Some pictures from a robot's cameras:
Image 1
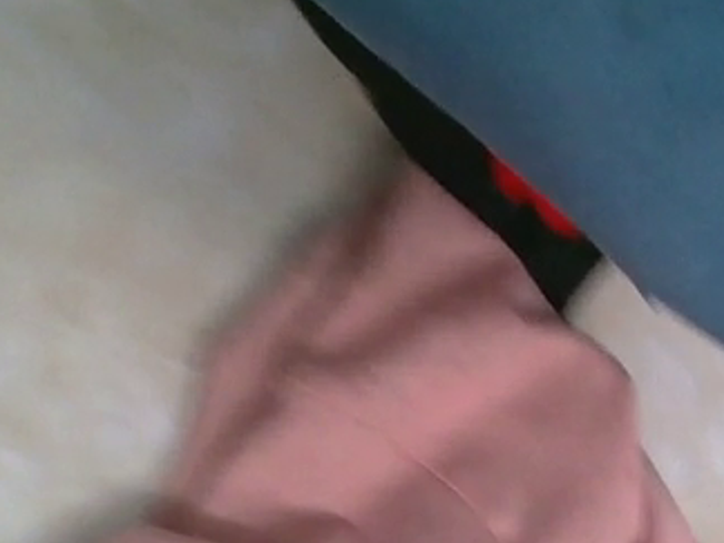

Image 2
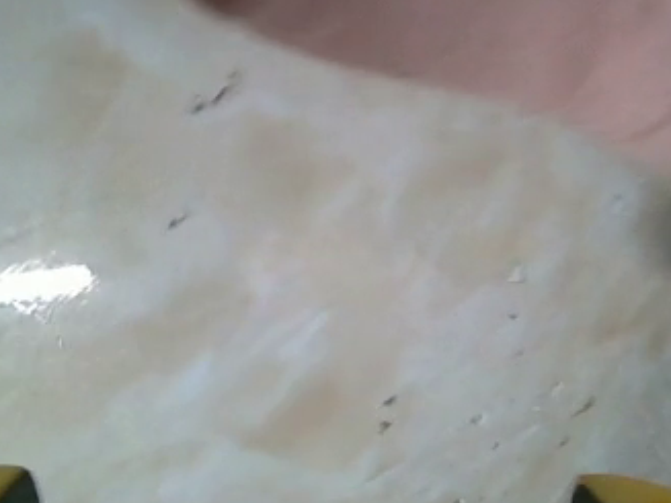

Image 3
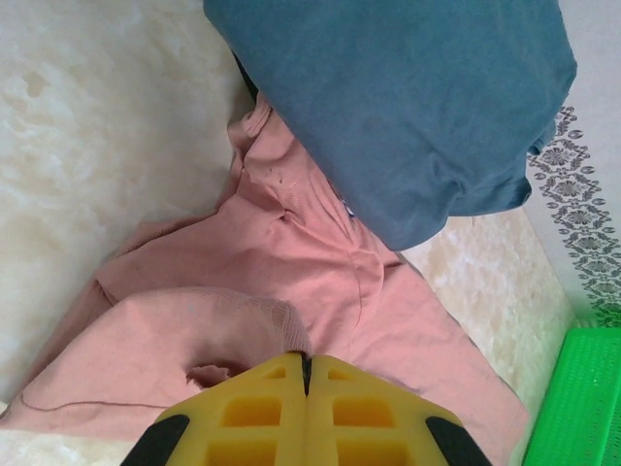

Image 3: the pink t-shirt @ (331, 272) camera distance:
31cm
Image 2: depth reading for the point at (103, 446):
14cm
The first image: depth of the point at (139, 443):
23cm
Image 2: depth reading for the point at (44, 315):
12cm
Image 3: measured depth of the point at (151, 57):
25cm
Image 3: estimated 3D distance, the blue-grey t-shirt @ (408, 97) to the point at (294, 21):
9cm
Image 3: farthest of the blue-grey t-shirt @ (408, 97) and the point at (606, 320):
the point at (606, 320)
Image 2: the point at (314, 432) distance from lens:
19cm
